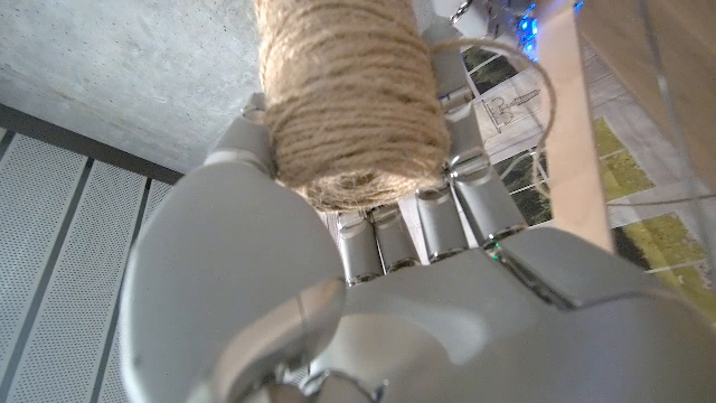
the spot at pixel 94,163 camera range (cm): 97
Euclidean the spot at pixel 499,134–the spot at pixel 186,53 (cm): 91
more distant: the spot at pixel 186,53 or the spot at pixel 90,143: spot at pixel 90,143
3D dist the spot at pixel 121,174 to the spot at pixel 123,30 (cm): 56
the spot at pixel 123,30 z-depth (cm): 70
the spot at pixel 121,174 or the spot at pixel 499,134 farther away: spot at pixel 121,174
